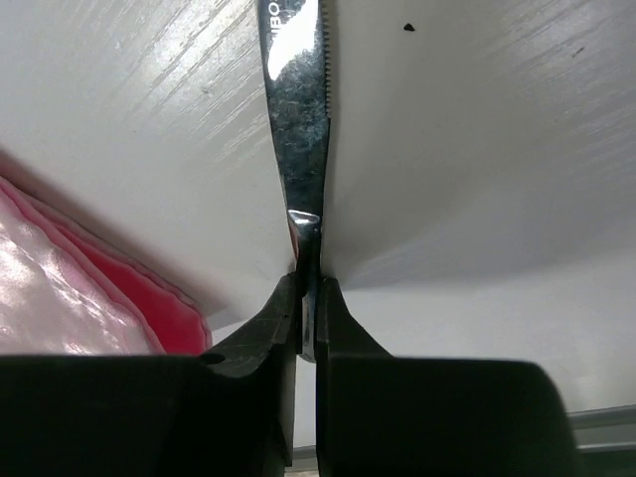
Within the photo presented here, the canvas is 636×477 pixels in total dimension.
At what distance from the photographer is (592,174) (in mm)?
102

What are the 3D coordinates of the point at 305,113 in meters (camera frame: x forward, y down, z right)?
(0.098, -0.031, -0.005)

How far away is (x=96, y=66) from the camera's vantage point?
98 millimetres

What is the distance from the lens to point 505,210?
0.375 feet

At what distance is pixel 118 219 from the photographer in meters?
0.138

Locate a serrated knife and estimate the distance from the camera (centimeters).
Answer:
(298,119), 9.9 centimeters

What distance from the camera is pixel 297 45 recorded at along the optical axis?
0.283 feet

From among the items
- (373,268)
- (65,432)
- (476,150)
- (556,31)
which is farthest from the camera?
(373,268)

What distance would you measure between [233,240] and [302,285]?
0.097 feet

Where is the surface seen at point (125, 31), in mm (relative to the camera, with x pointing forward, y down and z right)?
(90, -48, -47)

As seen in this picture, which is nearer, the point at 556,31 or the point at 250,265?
the point at 556,31

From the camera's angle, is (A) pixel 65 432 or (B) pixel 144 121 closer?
(A) pixel 65 432

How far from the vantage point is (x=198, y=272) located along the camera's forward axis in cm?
15.7

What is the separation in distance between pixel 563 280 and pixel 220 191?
0.119 meters

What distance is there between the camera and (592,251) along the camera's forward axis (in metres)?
0.122

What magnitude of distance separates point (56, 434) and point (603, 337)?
0.183 metres

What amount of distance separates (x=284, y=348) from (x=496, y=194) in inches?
2.88

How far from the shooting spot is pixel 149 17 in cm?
8.8
